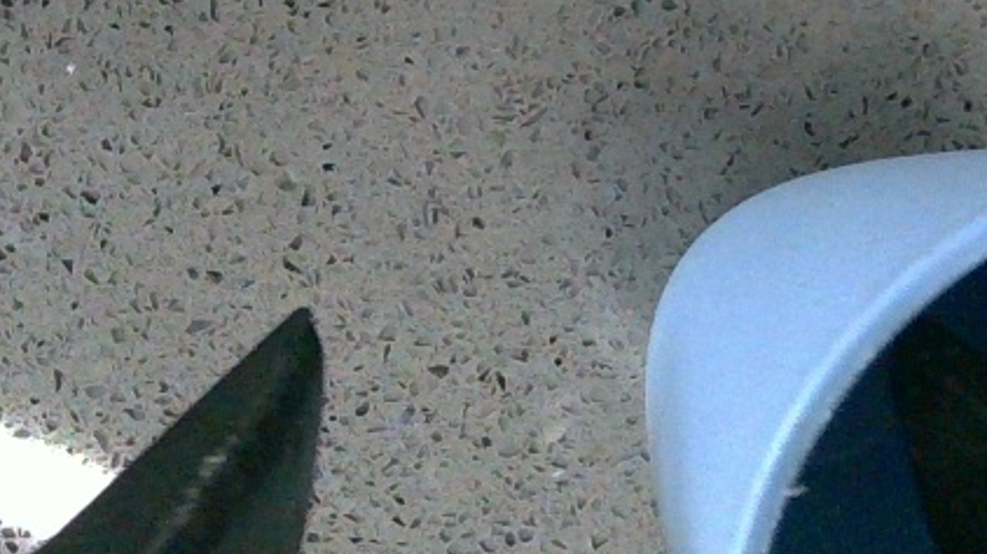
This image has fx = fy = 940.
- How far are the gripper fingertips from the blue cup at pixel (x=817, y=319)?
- Approximately 34 mm.
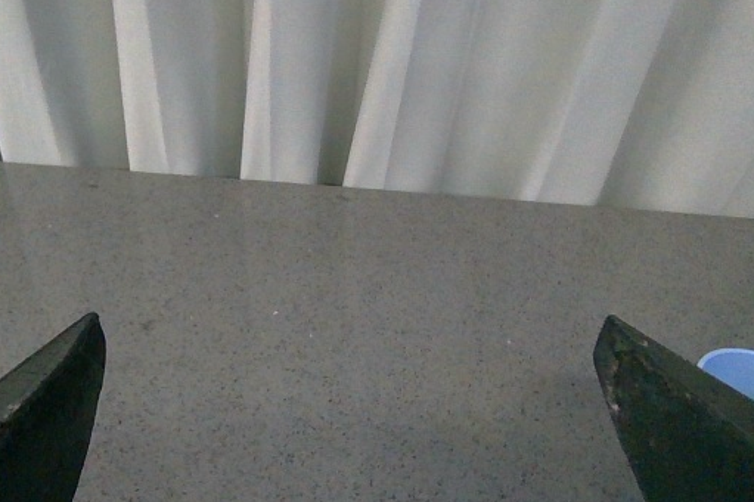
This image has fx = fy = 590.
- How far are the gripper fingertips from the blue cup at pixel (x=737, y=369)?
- Approximately 337 mm.
